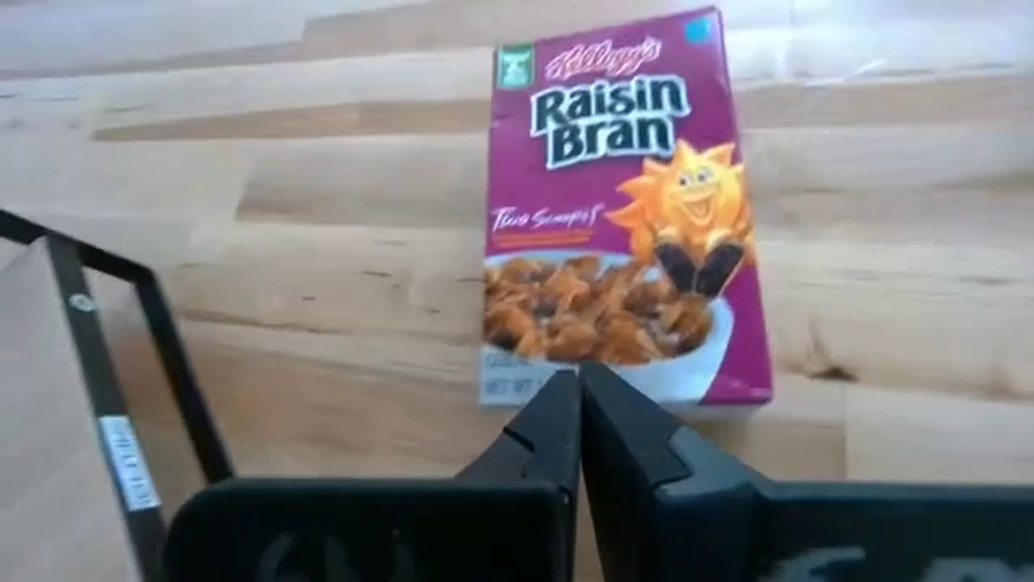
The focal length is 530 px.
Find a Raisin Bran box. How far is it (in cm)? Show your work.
Location: (622, 272)
Edges: (488, 206), (750, 206)
Span in the image = 750 − 488 = 262 px
Physical span ≈ 7.1 cm
Distance from the camera = focal length × physical span ÷ span in the image = 530 × 7.1 ÷ 262 = 14.4 cm
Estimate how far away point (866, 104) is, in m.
0.18
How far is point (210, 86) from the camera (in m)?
0.27
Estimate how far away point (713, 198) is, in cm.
13.7
